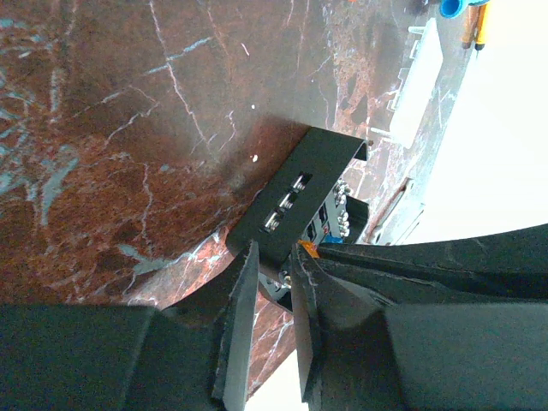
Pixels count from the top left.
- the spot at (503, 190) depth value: 60.2 cm
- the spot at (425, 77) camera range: 27.4 cm
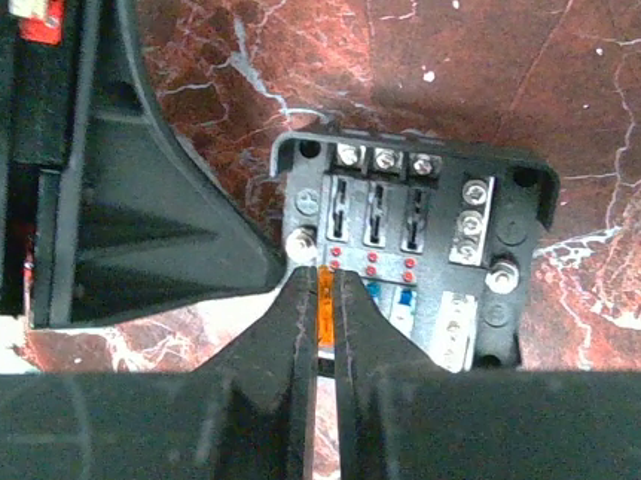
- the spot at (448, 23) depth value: 19.0 cm
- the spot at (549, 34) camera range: 18.4 cm
